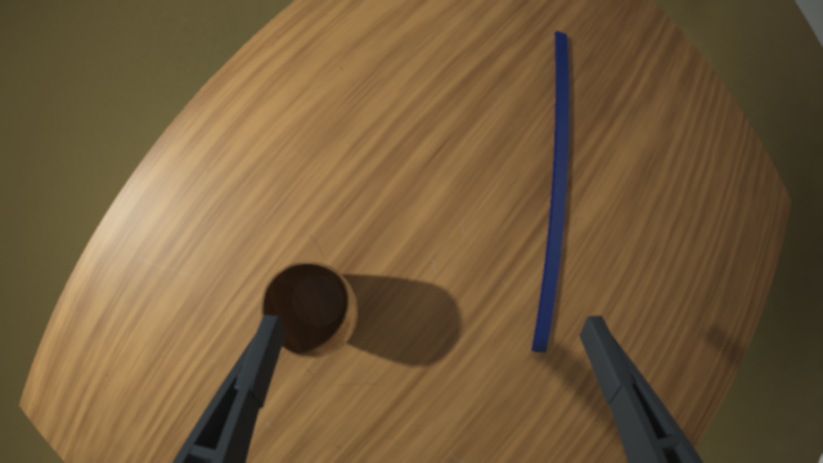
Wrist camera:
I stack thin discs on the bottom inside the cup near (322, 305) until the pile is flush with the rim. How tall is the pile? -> approx. 4.2 cm
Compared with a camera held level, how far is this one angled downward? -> approx. 81°
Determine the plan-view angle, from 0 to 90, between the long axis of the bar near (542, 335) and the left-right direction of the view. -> approx. 82°
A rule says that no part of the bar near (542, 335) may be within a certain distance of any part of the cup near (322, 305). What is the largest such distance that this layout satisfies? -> approx. 12.6 cm
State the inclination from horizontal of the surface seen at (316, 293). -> approx. 0°
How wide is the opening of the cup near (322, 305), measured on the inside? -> approx. 4.7 cm
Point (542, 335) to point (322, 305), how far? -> approx. 14.8 cm
